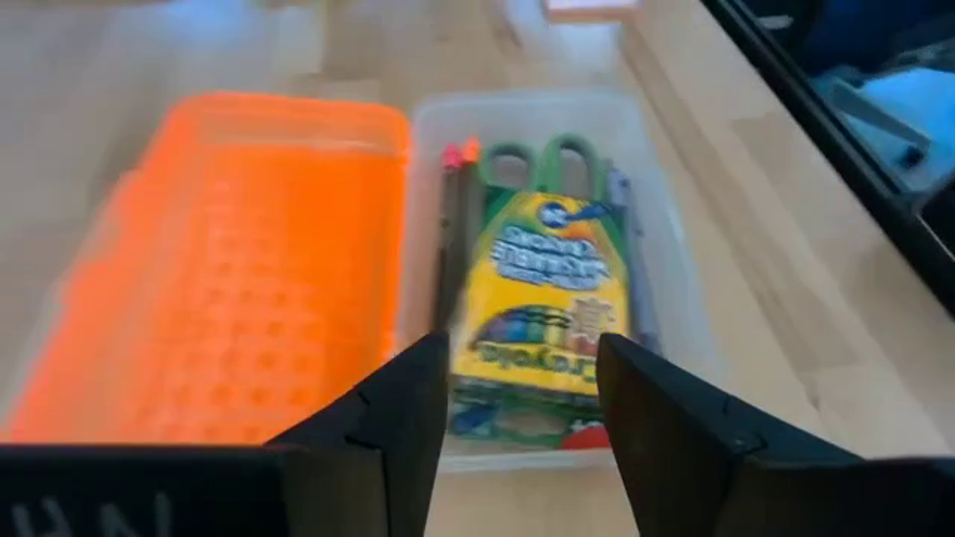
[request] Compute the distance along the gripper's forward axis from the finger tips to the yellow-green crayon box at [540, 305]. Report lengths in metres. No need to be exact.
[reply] Roughly 0.09 m ahead of the tips.
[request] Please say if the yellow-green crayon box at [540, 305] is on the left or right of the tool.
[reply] Should be right.
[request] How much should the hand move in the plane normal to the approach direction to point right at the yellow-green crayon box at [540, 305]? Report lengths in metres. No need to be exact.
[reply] It's 0.01 m right and 0.03 m down.
